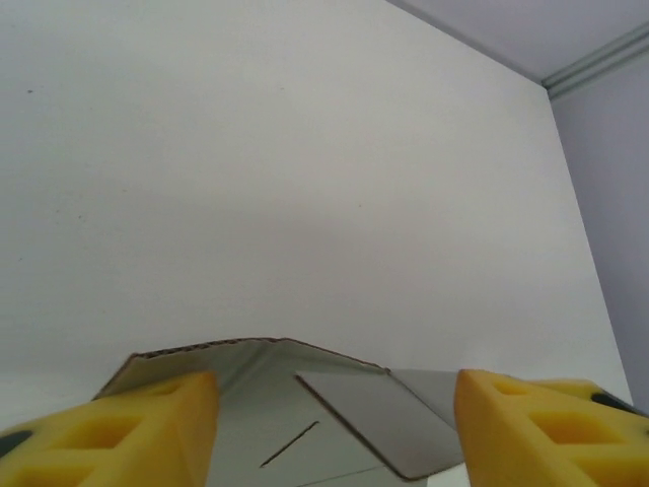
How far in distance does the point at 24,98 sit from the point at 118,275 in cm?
10.3

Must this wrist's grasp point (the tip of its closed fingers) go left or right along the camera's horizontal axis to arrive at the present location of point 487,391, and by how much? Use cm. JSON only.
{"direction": "right", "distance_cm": 3.0}

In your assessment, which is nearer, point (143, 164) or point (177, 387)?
point (177, 387)

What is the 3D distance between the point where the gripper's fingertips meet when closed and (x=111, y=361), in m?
0.154

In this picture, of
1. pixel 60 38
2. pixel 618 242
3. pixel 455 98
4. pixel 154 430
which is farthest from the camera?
pixel 618 242

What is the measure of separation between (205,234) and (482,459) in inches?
8.07

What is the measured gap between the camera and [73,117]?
21.7 cm

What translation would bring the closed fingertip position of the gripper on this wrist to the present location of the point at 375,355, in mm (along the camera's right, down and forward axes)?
(41, 53, 218)

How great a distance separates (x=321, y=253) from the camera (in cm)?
30.2

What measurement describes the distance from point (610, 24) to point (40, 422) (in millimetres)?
784

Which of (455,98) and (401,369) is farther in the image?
(455,98)

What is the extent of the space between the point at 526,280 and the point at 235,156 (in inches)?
15.44

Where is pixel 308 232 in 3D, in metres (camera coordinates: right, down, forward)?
(-0.009, -0.008, 0.299)

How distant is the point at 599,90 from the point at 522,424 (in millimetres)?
777

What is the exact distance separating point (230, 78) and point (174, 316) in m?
0.175

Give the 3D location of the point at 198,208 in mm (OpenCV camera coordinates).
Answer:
(-77, -22, 249)

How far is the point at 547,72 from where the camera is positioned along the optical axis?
66.6cm

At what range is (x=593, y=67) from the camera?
638mm

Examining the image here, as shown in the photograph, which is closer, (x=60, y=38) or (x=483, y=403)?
(x=483, y=403)

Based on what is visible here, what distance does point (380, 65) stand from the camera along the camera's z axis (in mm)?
413

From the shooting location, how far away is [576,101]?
676 millimetres

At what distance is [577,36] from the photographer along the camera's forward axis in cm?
59.1

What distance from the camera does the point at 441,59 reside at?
1.628 ft

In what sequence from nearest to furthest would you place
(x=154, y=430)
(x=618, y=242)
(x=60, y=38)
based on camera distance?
(x=154, y=430) < (x=60, y=38) < (x=618, y=242)

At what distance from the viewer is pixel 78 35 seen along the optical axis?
22.9 cm

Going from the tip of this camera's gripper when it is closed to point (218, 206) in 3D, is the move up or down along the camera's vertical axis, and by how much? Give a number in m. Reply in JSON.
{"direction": "up", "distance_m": 0.059}

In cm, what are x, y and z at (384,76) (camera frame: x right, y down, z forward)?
(6.6, -17.4, 41.2)
